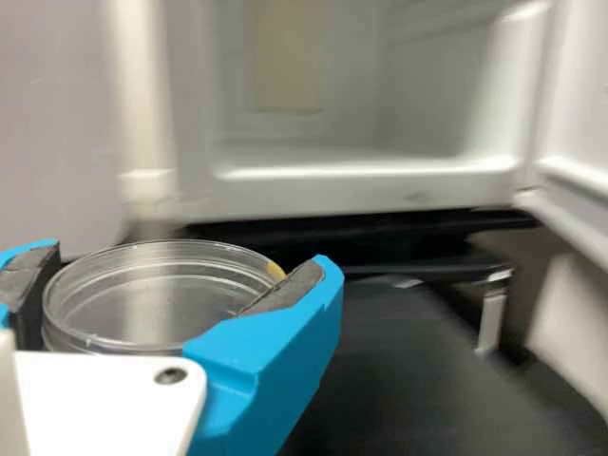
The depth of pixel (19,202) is 11.7 in.
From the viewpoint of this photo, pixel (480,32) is 16.0 in away.
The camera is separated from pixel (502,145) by 15.2 in.
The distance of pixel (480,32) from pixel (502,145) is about 4.4 in.
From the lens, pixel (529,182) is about 14.7 in away.
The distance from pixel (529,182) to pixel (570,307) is 4.4 in.
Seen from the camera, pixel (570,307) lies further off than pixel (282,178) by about 1.9 in.
